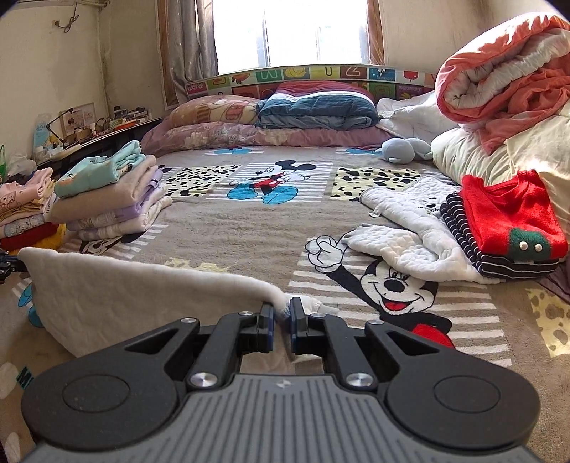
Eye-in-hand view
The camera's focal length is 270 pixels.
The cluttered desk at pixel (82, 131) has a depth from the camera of 1477 mm.
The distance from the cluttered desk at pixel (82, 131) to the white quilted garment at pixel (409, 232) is 2194 mm.
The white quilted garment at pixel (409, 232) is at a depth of 406 mm.
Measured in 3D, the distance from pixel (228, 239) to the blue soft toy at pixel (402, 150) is 663 mm.
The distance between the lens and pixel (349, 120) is 1063 mm.
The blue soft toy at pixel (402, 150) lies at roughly 786 mm from the camera.
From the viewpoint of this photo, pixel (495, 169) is 428 mm away.
